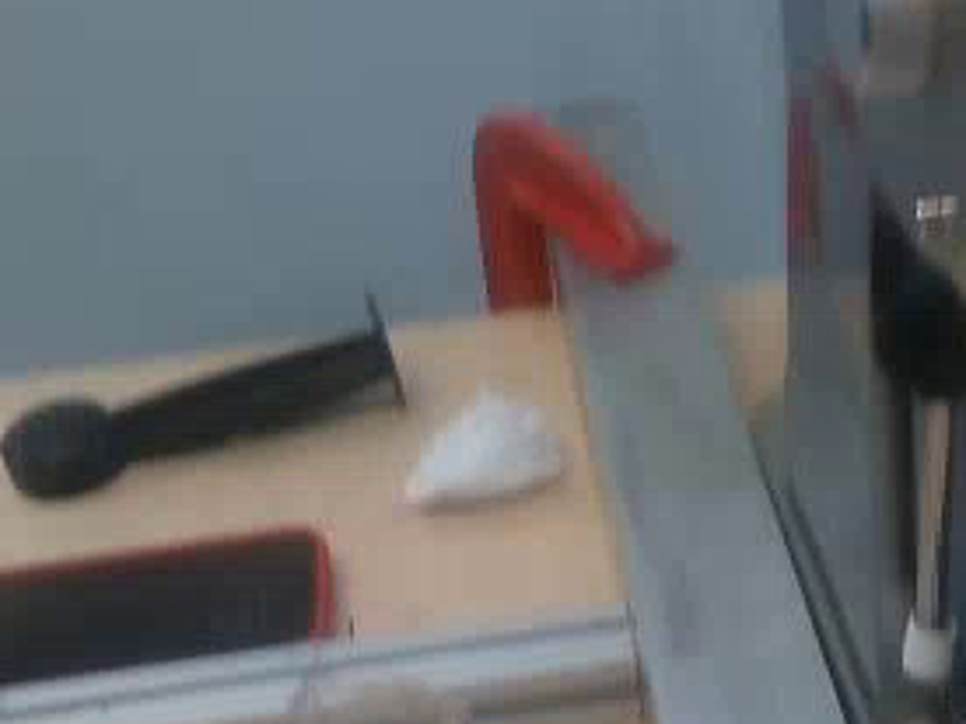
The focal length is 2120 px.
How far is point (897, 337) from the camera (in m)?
0.499
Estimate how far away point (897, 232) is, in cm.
49.1
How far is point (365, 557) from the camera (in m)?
0.757
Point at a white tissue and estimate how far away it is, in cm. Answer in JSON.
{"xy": [495, 449], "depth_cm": 77.2}
